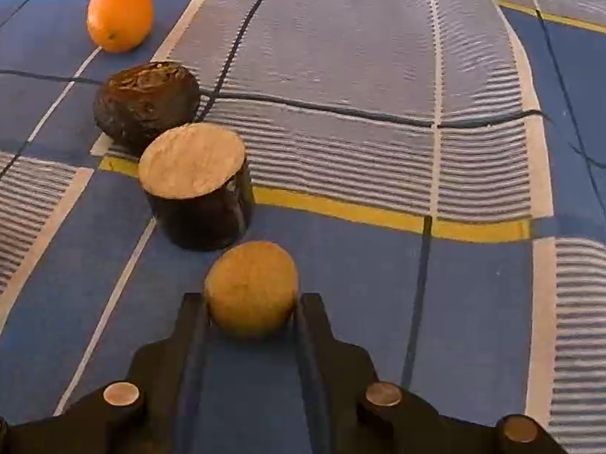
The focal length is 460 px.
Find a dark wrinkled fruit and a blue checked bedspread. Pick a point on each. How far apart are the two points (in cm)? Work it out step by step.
Dark wrinkled fruit: at (147, 106), depth ≈ 17.2 cm
Blue checked bedspread: at (559, 142), depth ≈ 14.3 cm
Gap across the image ≈ 15.5 cm
Depth gap = 17.2 - 14.3 = 2.9 cm
Straight-line distance = √(gap across the image² + depth gap²) = √(15.5² + 2.9²) = 15.8 cm
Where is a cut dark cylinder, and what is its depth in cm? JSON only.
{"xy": [197, 195], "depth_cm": 13.4}
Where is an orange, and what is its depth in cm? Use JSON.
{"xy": [119, 16], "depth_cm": 21.1}
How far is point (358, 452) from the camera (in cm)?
6.7
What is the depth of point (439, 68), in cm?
19.0
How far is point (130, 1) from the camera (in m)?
0.21
